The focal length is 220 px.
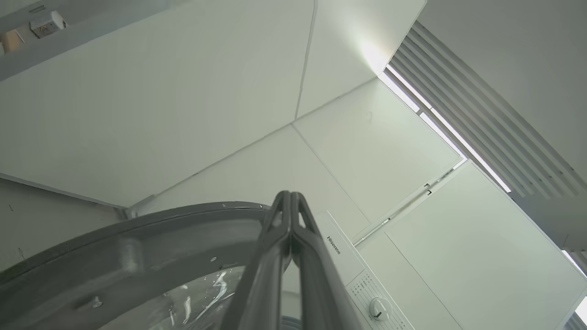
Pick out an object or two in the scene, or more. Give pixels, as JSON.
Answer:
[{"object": "washing machine door", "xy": [137, 234]}]

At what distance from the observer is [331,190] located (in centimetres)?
107.3

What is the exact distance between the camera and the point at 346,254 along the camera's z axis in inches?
23.45
